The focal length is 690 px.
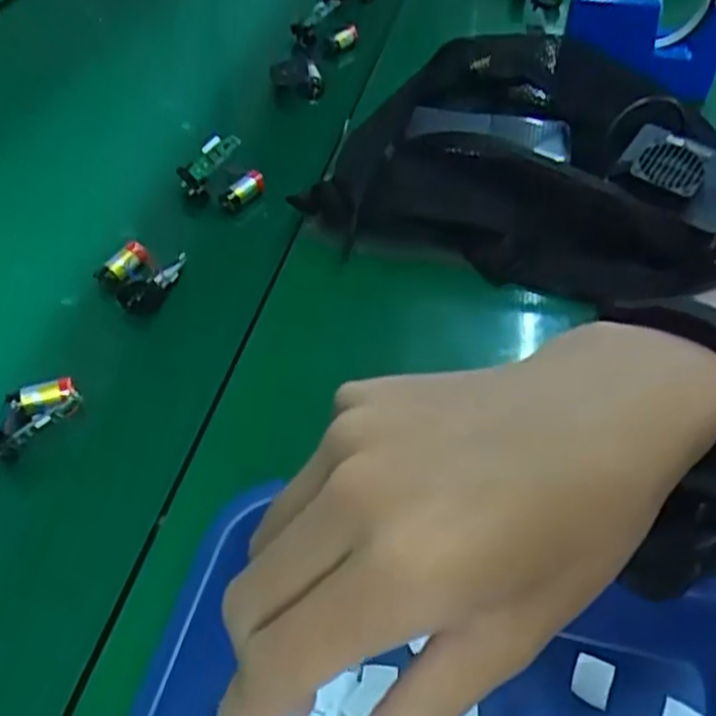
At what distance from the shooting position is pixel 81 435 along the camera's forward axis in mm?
399

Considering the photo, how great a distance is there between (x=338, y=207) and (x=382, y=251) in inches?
1.70

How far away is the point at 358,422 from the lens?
0.603ft

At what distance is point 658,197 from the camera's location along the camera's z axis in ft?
1.39

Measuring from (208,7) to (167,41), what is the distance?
133 millimetres

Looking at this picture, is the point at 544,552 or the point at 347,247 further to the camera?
the point at 347,247

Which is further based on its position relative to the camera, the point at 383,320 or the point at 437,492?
the point at 383,320

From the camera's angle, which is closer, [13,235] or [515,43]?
[515,43]

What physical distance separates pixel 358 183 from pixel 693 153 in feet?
0.71

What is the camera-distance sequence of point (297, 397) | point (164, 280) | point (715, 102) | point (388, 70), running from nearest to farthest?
point (164, 280)
point (297, 397)
point (388, 70)
point (715, 102)

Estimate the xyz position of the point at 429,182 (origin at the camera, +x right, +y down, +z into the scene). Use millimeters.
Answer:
(47, -116, 457)

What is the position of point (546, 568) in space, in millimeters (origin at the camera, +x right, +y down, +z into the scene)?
(46, 51, 167)

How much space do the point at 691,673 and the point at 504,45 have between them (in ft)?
1.34

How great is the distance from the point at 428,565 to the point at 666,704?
0.674ft

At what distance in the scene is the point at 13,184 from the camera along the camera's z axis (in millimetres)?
606

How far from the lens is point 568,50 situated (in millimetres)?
543

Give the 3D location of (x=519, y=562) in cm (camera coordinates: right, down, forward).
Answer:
(3.8, 4.8, 16.3)

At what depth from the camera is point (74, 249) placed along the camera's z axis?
1.996ft

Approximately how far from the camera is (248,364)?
1.609 ft

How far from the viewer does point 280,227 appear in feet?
1.66

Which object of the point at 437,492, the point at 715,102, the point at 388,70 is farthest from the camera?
the point at 715,102

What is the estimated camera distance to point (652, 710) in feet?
0.94
